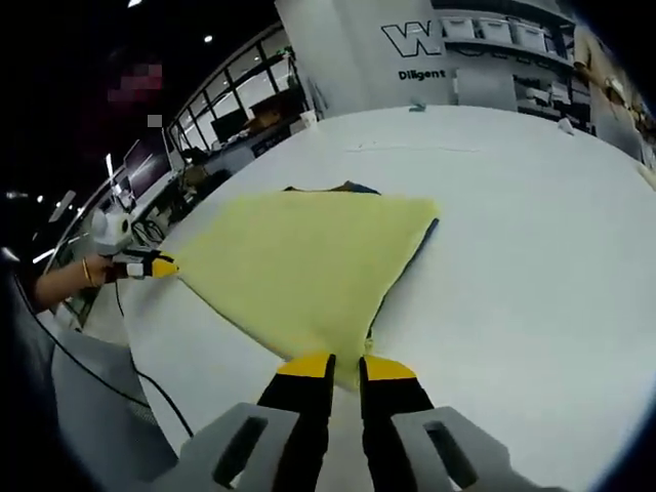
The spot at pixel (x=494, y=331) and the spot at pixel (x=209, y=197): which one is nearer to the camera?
the spot at pixel (x=494, y=331)
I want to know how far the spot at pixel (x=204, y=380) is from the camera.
6.1 inches
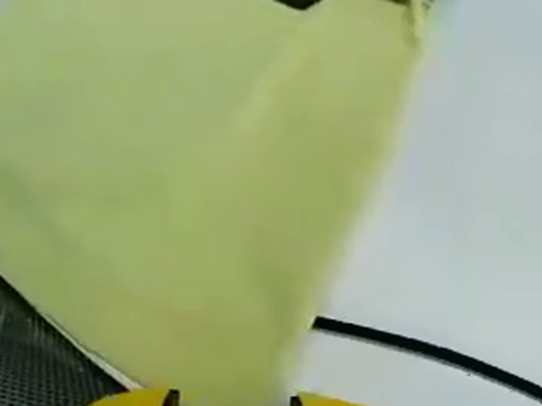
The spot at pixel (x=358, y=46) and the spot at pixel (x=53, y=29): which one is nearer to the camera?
the spot at pixel (x=358, y=46)
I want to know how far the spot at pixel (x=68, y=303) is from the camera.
5.8 inches
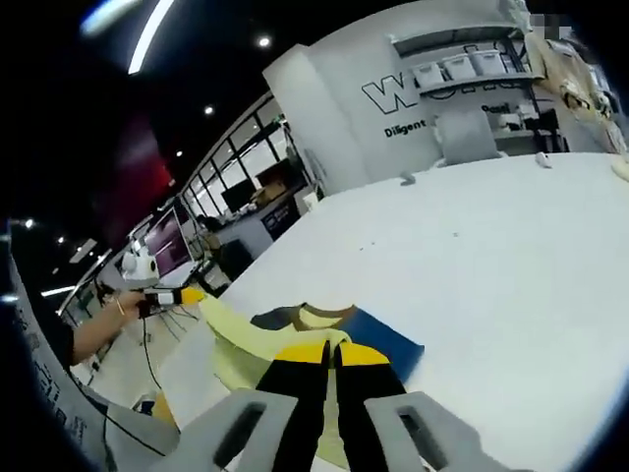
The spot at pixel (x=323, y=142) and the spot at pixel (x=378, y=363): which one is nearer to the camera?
the spot at pixel (x=378, y=363)
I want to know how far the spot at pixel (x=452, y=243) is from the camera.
14.9 inches
